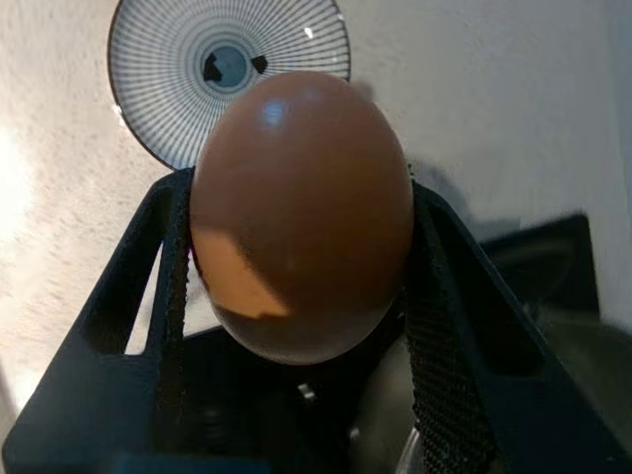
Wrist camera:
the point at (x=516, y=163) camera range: 21 inches
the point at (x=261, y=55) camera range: 17 inches
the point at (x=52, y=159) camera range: 15 inches
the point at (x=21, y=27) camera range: 15 inches
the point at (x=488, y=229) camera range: 20 inches
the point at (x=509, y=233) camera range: 20 inches
